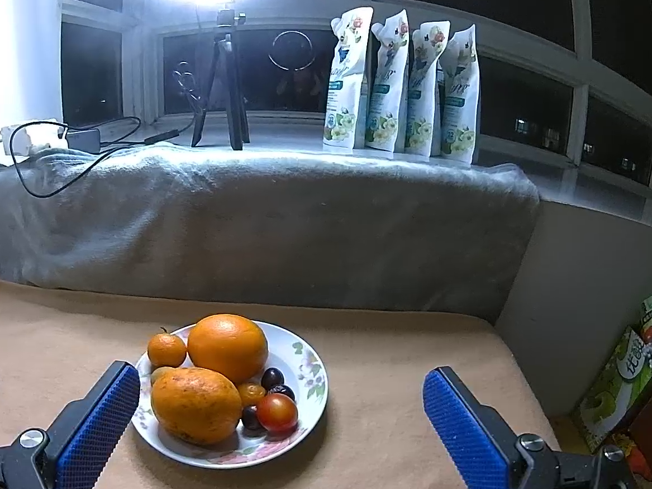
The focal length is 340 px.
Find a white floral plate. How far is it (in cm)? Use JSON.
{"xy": [309, 369], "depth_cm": 31.0}
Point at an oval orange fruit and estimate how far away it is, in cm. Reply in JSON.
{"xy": [196, 406], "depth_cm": 22.3}
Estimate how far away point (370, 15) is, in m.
0.371
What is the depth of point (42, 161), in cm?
35.6
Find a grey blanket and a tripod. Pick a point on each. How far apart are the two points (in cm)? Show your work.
Grey blanket: pixel (249, 218), depth: about 36.2 cm
Tripod: pixel (232, 86), depth: about 40.7 cm
Difference across the image: about 18.9 cm
Depth difference = 40.7 - 36.2 = 4.5 cm
Distance = sqrt(difference across the image^2 + depth difference^2) = sqrt(18.9^2 + 4.5^2) = 19.4 cm
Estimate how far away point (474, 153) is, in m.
0.453
